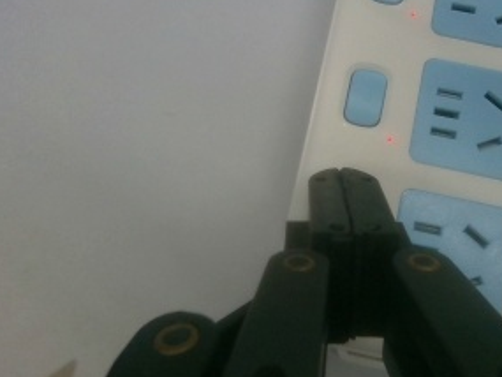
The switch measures 1.1 cm across.
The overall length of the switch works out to 1.9 cm.
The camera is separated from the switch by 12.2 cm.
